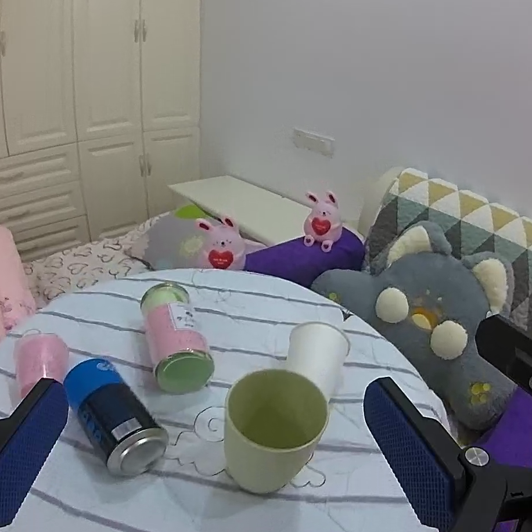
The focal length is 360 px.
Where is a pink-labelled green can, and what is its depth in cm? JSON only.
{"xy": [180, 358], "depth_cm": 35.5}
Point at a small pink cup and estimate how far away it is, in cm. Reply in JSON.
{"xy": [42, 355], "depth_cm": 34.6}
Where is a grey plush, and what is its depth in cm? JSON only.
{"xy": [435, 281], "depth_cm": 75.9}
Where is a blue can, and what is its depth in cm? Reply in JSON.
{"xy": [119, 426], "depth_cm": 27.6}
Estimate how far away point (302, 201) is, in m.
1.606
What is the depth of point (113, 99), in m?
1.770
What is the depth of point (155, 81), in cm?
184.9
